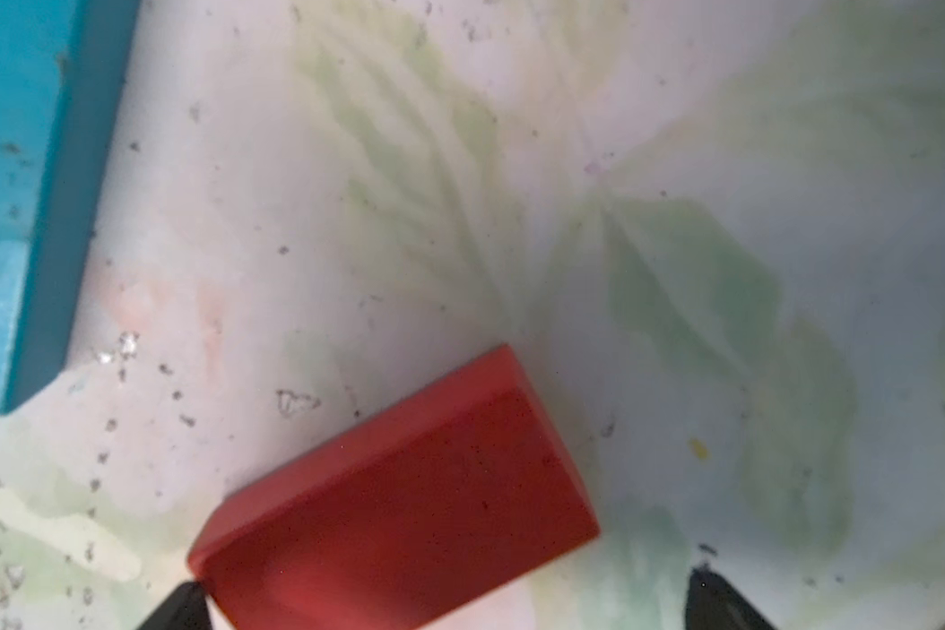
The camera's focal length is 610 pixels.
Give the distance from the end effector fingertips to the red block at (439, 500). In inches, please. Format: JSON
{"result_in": 0.6}
